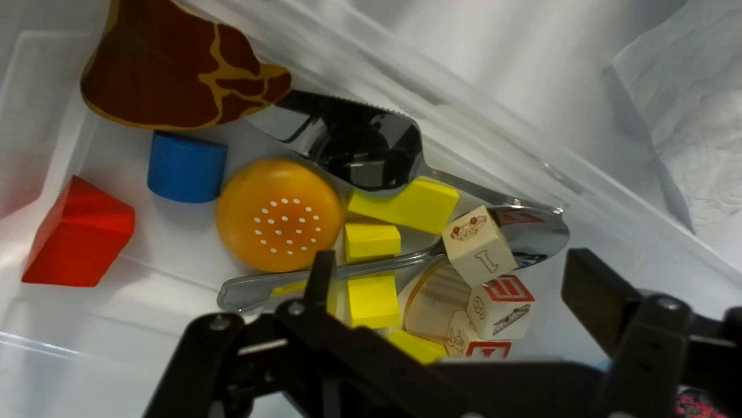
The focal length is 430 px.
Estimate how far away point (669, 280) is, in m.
0.341
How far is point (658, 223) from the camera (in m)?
0.316
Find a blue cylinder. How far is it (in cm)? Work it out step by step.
Position in the image: (187, 168)
Endpoints: (178, 201), (192, 138)
Span in the image = √((192 - 178)² + (201 - 138)²) = 65 px
Actual span ≈ 3.4 cm
Distance = focal length × actual span / span in the image = 430 × 3.4 / 65 = 22.5 cm
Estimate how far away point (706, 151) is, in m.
0.294
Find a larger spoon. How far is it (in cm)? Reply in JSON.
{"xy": [371, 144], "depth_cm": 22.7}
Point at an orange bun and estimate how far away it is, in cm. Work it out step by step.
Position in the image: (278, 215)
Endpoints: (222, 190), (333, 246)
Span in the image = √((333 - 222)² + (246 - 190)²) = 124 px
Actual span ≈ 7.0 cm
Distance = focal length × actual span / span in the image = 430 × 7.0 / 124 = 24.3 cm
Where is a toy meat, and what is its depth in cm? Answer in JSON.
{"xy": [168, 69], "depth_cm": 19.5}
